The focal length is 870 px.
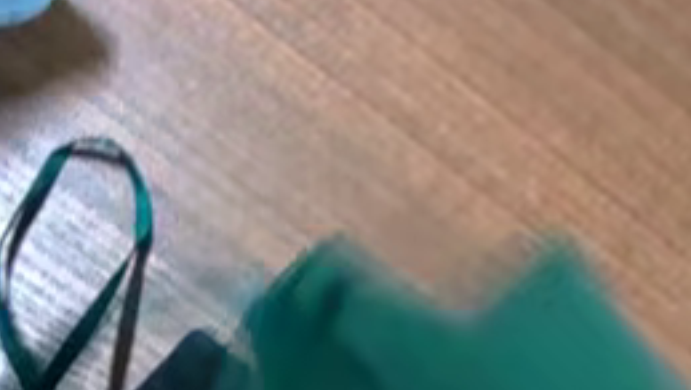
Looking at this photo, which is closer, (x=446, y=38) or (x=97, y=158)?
(x=97, y=158)

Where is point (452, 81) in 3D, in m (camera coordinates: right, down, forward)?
(0.031, -0.033, 0.254)

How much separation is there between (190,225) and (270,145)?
31 mm

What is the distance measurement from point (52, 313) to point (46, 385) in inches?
0.63

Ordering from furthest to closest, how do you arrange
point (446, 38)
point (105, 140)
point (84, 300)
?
point (446, 38), point (105, 140), point (84, 300)

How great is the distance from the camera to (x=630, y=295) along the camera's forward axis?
23.0cm

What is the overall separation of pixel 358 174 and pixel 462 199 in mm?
29

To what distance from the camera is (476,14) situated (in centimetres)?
26.9

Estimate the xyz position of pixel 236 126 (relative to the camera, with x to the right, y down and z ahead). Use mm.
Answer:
(-26, -17, 231)

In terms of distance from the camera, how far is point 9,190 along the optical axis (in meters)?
0.210

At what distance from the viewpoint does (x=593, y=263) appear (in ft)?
0.764

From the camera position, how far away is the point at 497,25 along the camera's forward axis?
0.269m

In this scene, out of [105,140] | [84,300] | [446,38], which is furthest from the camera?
[446,38]

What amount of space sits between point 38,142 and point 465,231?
0.338 feet

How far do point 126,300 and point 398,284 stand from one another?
62mm

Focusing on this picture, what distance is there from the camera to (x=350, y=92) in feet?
0.800

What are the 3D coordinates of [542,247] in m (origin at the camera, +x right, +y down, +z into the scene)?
(0.054, 0.014, 0.232)

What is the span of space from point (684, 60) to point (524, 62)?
0.062 metres

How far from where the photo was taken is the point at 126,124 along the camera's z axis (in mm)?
225

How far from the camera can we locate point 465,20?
0.266m

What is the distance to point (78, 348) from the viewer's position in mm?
195
